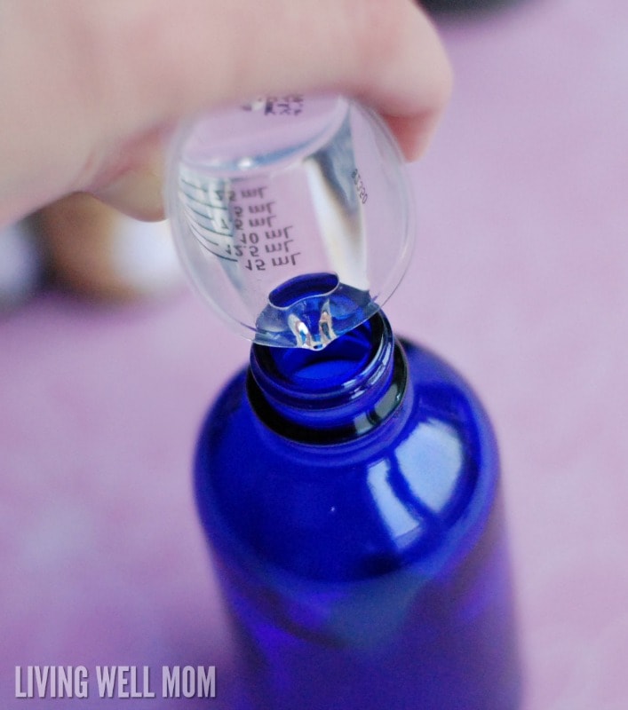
In the real world, how wide is the clear plastic measuring cup? A rough figure will do.
4 cm.
In the real world, how wide is the bottle shoulder?
A) 1 cm B) 3 cm C) 5 cm D) 2 cm
C
Actual length of the bottle neck, please.
A) 3 cm B) 1 cm
A
